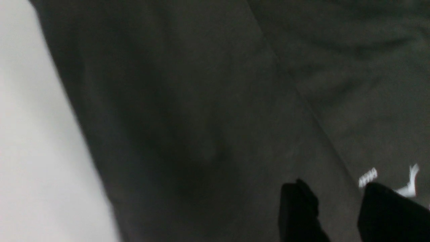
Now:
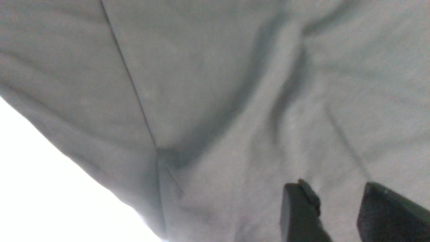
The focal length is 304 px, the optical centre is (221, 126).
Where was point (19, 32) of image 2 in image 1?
out of view
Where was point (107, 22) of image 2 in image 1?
out of view
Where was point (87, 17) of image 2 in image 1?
out of view
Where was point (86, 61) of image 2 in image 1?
out of view
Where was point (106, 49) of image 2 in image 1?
out of view
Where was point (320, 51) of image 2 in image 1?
out of view
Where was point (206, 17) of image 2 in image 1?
out of view
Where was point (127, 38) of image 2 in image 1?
out of view
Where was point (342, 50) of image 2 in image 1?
out of view
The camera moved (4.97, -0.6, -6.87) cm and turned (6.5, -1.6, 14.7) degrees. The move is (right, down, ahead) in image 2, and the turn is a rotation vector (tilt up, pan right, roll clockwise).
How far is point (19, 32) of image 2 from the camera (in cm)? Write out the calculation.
In image 1: out of view, so can't triangulate
Depth ≈ 30.2 cm
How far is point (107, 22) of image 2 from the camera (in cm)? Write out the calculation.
In image 1: out of view, so can't triangulate
Depth ≈ 30.3 cm
